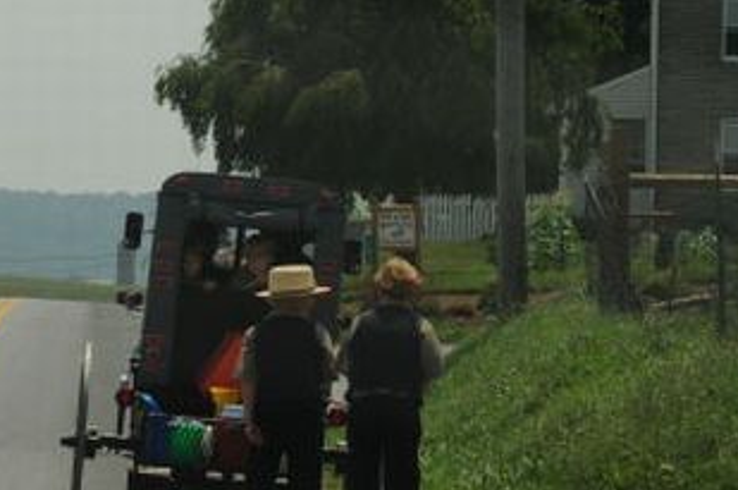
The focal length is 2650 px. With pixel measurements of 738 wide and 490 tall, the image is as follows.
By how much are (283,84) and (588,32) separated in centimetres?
584

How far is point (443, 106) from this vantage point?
46304 millimetres

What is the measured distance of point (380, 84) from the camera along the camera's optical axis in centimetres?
4656

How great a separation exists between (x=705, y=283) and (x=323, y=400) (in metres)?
16.3

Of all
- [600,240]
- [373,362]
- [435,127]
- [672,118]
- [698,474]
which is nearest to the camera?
[373,362]

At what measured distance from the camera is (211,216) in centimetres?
1741

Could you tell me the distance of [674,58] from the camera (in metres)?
54.4

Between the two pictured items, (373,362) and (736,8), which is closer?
(373,362)

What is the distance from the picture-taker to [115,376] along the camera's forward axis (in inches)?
1325

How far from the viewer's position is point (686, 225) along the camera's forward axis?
86.5 feet

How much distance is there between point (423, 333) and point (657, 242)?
63.3ft

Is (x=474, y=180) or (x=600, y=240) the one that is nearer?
(x=600, y=240)

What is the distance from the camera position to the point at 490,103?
4630 cm

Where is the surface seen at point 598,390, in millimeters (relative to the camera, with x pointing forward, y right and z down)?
(20522, 1778, 1130)

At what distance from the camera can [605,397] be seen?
19600mm

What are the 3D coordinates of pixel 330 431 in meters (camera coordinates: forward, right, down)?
(24.50, -0.35, 1.72)

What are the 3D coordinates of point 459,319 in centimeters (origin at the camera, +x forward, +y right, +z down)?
(3889, 133, 109)

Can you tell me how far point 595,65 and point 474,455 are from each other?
31.9 meters

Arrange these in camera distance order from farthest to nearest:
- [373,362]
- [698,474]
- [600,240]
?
[600,240], [698,474], [373,362]

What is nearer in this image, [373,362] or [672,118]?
[373,362]

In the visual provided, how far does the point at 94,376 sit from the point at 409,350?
20.2 metres

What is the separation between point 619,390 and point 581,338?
4067 millimetres

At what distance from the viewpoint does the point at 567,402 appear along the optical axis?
20697 millimetres
